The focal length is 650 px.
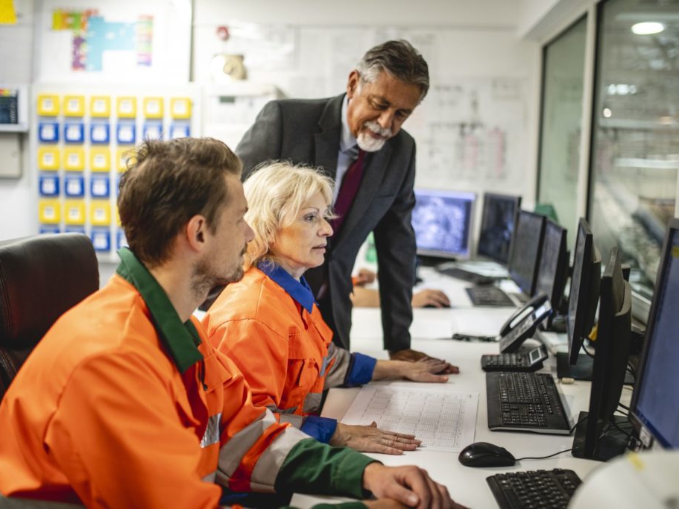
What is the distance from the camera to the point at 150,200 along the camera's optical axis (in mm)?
1050

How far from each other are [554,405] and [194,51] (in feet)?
11.3

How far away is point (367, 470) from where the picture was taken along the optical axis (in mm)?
1114

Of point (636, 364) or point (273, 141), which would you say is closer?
point (636, 364)

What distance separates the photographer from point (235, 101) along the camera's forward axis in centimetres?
386

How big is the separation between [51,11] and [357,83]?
121 inches

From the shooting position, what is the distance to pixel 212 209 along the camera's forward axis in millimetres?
1089

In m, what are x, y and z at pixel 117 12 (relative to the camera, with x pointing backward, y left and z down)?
(-4.15, 1.42, -1.54)

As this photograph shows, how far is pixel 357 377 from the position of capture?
180 cm

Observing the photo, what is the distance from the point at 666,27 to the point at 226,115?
2.42 meters

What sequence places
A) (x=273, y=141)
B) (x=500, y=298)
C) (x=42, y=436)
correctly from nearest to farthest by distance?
(x=42, y=436), (x=273, y=141), (x=500, y=298)

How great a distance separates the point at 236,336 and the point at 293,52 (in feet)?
10.1

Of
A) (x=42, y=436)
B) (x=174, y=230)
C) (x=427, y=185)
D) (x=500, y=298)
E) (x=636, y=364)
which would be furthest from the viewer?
(x=427, y=185)

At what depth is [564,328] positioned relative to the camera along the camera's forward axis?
7.63 ft

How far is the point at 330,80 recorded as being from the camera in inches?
163

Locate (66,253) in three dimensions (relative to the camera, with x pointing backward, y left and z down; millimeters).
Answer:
(-1474, 618, -2)

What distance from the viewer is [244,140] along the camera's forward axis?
2.06m

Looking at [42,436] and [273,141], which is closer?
[42,436]

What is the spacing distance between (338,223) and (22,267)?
3.38ft

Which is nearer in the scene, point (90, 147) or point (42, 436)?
point (42, 436)

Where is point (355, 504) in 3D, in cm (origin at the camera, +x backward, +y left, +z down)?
(-102, -2, 39)

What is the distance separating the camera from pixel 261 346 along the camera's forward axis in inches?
56.4

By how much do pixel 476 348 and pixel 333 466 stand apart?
46.5 inches
